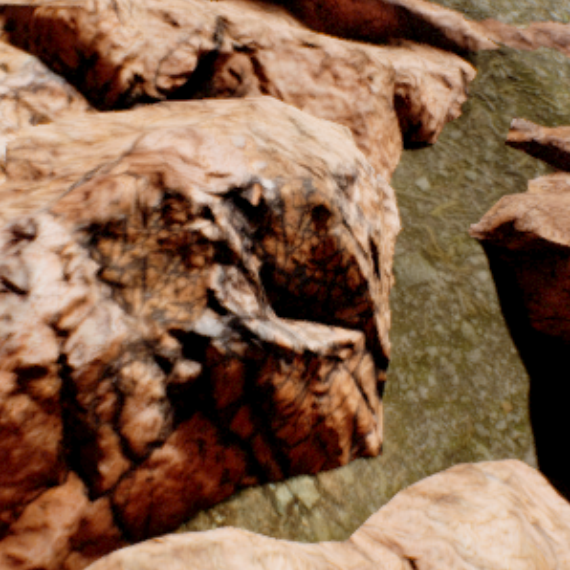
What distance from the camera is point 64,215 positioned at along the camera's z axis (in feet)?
50.2

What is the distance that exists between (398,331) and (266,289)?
286 inches

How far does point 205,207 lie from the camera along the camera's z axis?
15.0 m

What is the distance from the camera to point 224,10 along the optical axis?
24.7m

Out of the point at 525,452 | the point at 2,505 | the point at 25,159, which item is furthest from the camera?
the point at 525,452

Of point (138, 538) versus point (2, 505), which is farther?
point (138, 538)

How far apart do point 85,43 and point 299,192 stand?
33.7 feet

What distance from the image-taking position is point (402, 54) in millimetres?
28718

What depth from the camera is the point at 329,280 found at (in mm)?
17314

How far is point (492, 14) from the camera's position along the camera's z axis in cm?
3468

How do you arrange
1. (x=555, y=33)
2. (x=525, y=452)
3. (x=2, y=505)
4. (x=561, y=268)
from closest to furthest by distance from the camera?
(x=2, y=505) < (x=525, y=452) < (x=561, y=268) < (x=555, y=33)

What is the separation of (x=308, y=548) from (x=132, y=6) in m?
19.0

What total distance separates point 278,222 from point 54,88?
10.1 metres

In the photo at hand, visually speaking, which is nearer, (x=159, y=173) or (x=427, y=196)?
(x=159, y=173)

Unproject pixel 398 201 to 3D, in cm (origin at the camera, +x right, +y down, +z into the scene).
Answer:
(482, -361, 2536)

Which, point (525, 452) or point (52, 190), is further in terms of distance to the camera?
point (525, 452)

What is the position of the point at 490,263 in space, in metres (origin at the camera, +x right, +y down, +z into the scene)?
(8.47, -1.02, 24.91)

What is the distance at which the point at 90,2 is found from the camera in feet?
68.4

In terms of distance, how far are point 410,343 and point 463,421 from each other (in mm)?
3079

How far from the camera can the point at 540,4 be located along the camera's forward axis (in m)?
38.5

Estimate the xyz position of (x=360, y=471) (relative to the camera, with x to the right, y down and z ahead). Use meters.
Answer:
(2.22, 5.25, 18.47)

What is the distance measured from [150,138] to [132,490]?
9.28 m

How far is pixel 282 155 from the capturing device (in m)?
17.1
